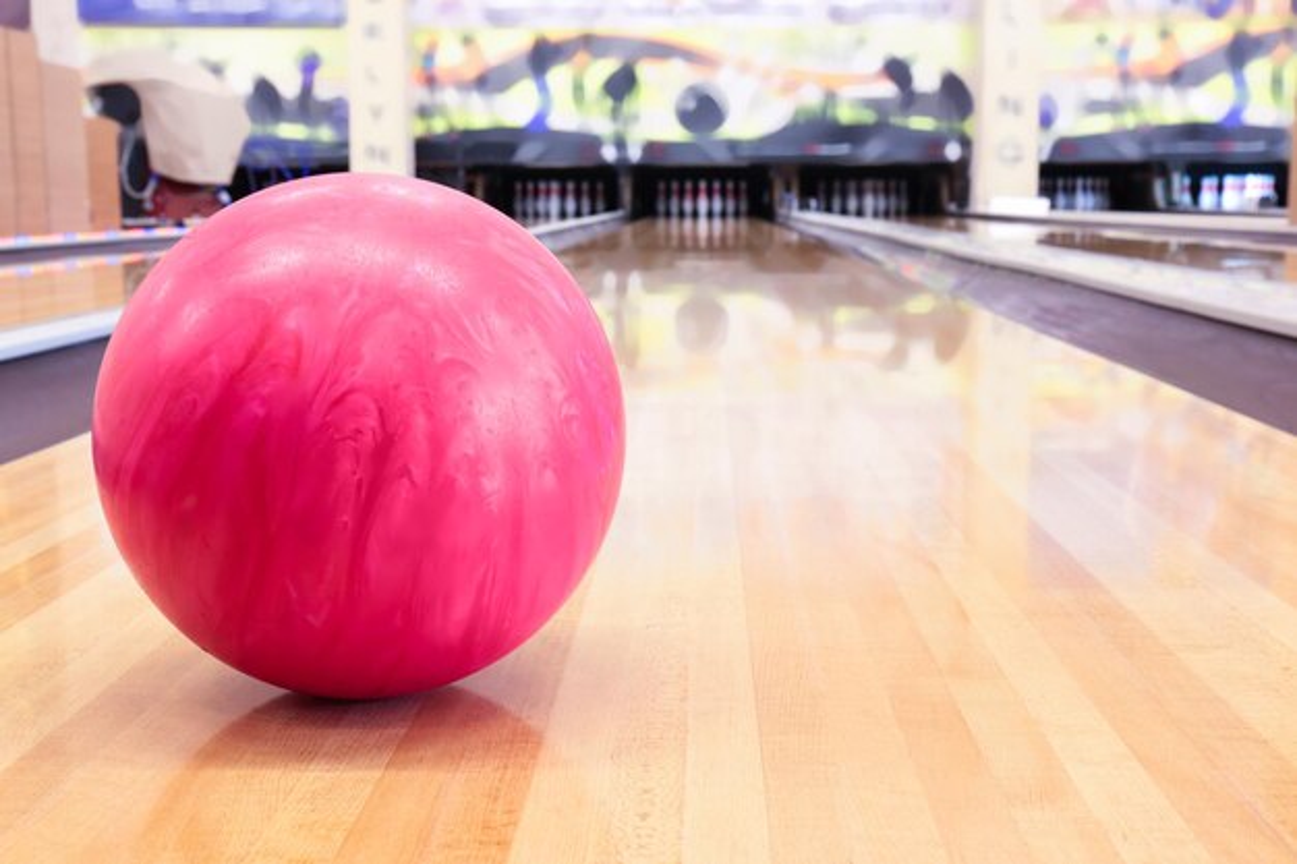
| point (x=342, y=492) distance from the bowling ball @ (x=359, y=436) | 2.4 cm |
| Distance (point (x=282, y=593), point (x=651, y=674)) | 15.8 cm |
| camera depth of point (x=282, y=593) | 102.1 cm |
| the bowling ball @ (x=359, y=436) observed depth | 101.8 cm |
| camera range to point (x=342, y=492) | 101.8 cm |
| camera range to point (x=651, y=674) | 104.9 cm |
